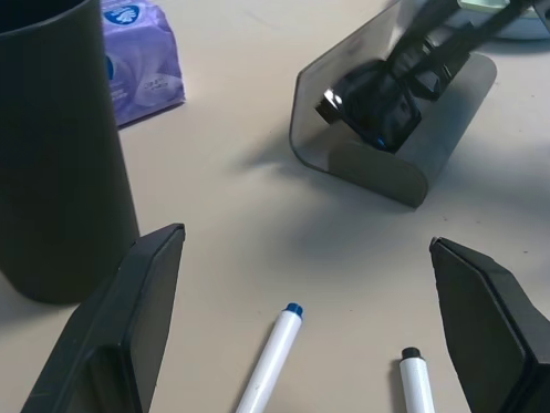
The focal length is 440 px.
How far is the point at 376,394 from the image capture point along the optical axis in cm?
15.9

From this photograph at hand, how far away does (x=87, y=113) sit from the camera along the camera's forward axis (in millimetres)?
143

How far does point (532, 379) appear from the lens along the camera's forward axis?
0.252 feet

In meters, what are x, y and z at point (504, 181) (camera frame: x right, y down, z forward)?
(0.130, -0.014, 0.249)

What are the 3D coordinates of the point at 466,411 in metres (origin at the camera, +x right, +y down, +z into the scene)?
(0.069, 0.074, 0.154)

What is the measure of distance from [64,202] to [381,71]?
7.68 inches

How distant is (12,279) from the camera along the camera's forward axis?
0.590 ft

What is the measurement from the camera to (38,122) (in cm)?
13.1

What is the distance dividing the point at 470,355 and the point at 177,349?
0.114 metres

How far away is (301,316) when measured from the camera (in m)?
0.181

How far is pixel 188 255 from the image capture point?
209 millimetres

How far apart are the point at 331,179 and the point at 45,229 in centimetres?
14.9

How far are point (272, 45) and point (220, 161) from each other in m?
0.165

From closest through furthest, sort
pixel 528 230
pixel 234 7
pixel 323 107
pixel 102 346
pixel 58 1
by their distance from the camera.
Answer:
pixel 102 346, pixel 58 1, pixel 528 230, pixel 323 107, pixel 234 7

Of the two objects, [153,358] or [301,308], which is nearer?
[153,358]

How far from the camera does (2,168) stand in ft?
0.446

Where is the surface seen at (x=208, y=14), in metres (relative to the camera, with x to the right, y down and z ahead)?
(-0.066, -0.188, 0.432)

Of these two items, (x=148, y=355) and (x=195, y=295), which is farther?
(x=195, y=295)

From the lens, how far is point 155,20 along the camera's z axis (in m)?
0.264

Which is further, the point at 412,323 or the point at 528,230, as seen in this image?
the point at 528,230

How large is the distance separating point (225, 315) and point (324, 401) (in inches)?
2.14

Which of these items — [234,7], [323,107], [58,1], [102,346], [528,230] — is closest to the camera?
[102,346]

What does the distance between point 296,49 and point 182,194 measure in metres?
0.198
